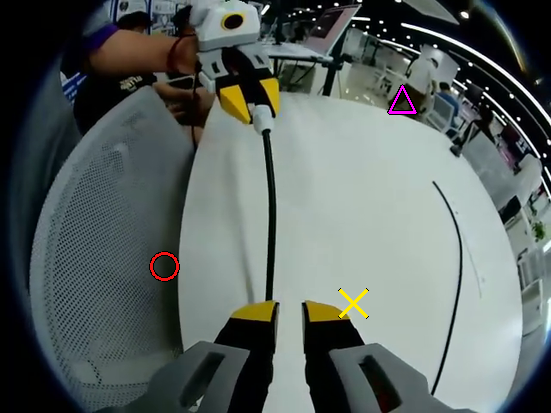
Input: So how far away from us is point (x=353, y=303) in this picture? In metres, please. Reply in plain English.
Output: Point (x=353, y=303) is at a depth of 0.195 meters.
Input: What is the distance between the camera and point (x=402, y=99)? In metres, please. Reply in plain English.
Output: Measured from the camera, point (x=402, y=99) is 2.444 meters away.
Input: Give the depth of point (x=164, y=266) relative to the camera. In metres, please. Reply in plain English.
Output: The camera sees point (x=164, y=266) at a depth of 0.195 meters.
